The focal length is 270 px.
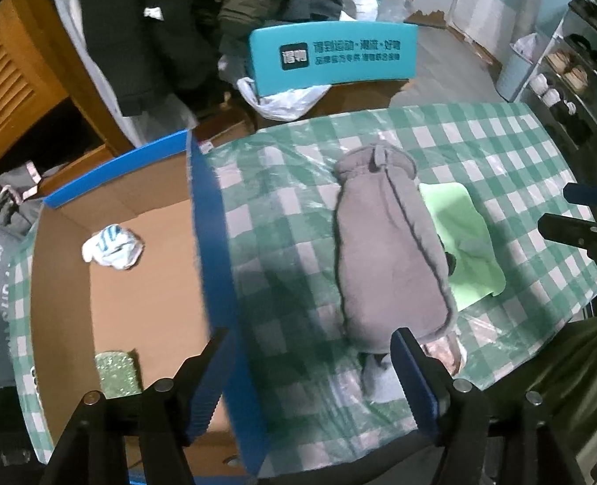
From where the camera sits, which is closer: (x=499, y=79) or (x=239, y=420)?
(x=239, y=420)

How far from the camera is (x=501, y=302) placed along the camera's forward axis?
0.261m

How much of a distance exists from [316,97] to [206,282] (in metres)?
0.426

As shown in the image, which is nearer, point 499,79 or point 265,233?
point 265,233

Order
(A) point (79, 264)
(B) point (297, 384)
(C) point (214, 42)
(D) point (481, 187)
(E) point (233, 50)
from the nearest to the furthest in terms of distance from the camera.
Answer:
(B) point (297, 384)
(A) point (79, 264)
(D) point (481, 187)
(E) point (233, 50)
(C) point (214, 42)

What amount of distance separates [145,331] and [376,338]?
0.841 feet

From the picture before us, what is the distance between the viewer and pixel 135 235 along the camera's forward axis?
0.314m

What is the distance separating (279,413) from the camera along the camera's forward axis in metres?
0.233

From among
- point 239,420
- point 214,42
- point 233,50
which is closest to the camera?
point 239,420

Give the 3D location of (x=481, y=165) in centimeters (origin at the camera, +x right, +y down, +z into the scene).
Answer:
(28.5, -12.7, 34.2)

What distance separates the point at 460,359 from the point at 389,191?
176 millimetres

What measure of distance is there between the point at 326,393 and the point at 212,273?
6.19 inches

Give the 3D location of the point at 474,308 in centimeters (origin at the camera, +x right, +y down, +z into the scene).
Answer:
(20.7, 7.5, 26.2)

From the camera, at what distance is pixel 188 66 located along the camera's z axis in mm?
418

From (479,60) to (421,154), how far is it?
1497 millimetres

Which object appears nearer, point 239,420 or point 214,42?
point 239,420

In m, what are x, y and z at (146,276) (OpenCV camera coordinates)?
(-0.188, 0.039, 0.294)

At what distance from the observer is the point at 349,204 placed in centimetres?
26.3

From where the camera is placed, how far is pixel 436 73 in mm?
968

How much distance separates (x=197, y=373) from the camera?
7.6 centimetres

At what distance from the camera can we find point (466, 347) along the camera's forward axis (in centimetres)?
24.2

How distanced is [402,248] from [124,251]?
30.4 cm

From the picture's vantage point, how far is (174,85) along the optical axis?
451 mm
